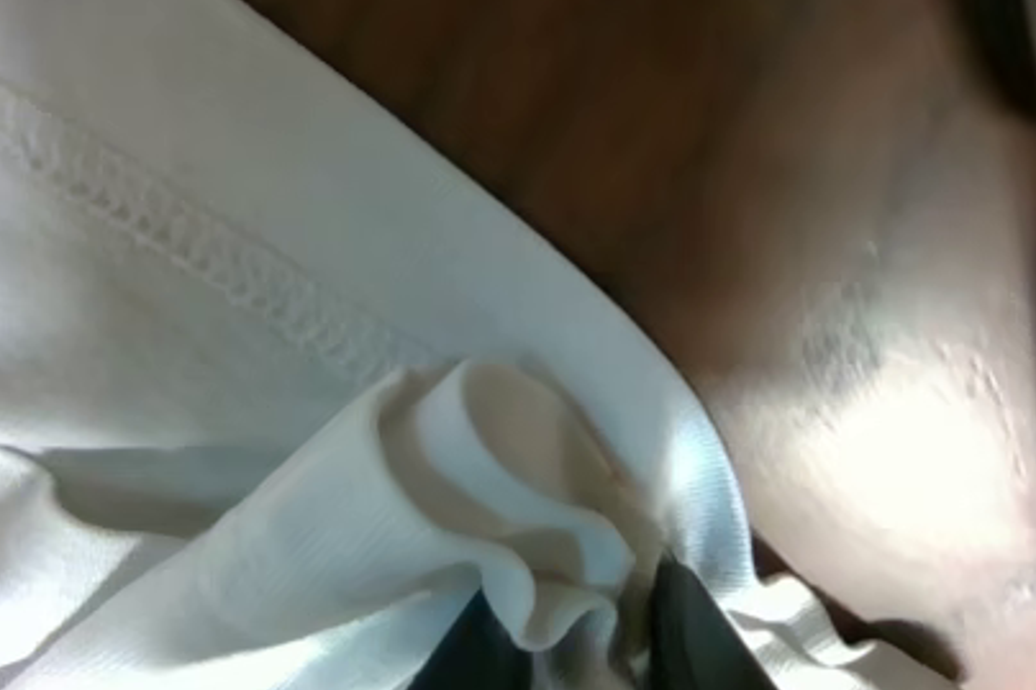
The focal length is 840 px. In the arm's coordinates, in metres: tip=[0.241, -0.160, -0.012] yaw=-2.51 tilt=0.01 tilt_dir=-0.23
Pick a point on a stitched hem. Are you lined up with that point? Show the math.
Stitched hem: at (50, 144)
Where the gripper would land: (585, 635)
Offset right in the image ≈ -0.050 m
Offset up in the image ≈ 0.055 m
Image right, in the arm's axes = (cos(yaw), sin(yaw)) = (cos(-2.51), sin(-2.51)) = (-0.807, -0.590)
Image up, in the arm's axes = (-sin(yaw), cos(yaw)) = (0.590, -0.807)
Move = offset right × image right + offset up × image up = -0.050 × (-0.807, -0.590) + 0.055 × (0.590, -0.807) = (0.073, -0.015) m
New position = tip + move = (0.241, -0.160) + (0.073, -0.015) = (0.314, -0.175) m
Distance to move = √(0.073² + (-0.015)²) = 0.075 m
Lined up (within 0.02 m)? 0.075 ≥ 0.02, so no
